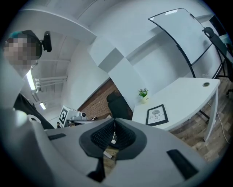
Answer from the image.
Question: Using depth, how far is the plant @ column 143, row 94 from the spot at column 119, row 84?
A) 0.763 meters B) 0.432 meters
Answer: B

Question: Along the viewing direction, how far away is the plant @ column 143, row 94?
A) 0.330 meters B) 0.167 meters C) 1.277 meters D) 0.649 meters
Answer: D

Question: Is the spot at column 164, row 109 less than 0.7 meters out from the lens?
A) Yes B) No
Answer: A

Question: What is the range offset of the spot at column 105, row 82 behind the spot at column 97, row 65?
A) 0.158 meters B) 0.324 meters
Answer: B

